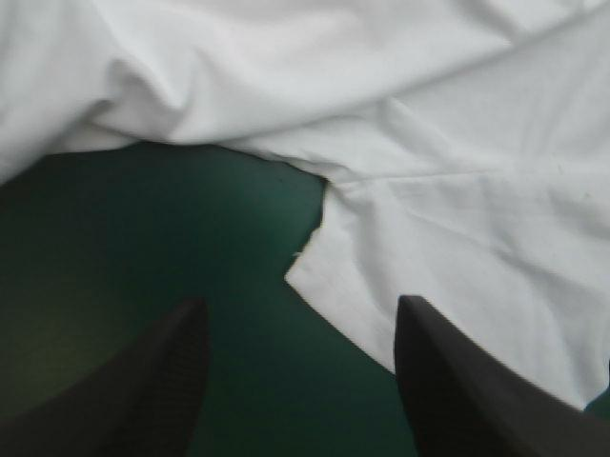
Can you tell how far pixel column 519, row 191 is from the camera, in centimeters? It's roughly 24.5 cm from the lens.
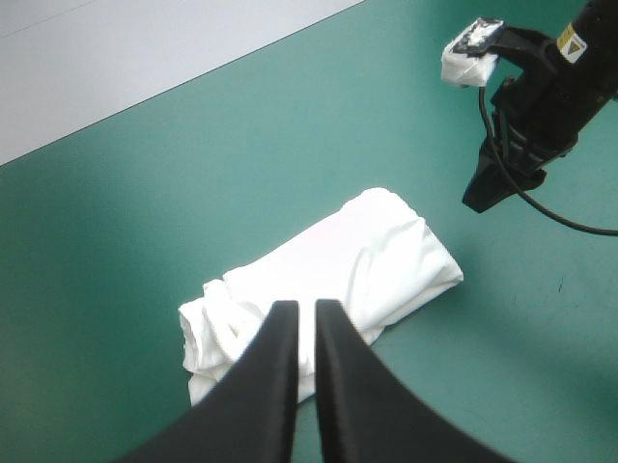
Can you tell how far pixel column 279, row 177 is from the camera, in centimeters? It's roughly 60.2 cm from the lens.
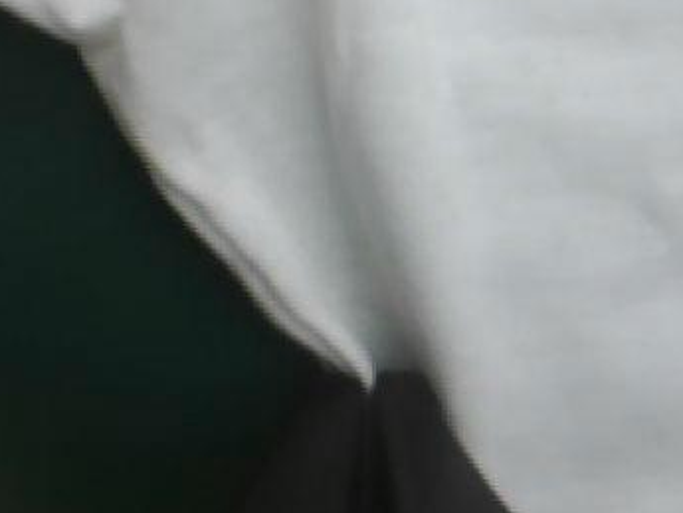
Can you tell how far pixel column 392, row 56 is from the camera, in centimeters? It's roughly 10.9 cm from the lens.
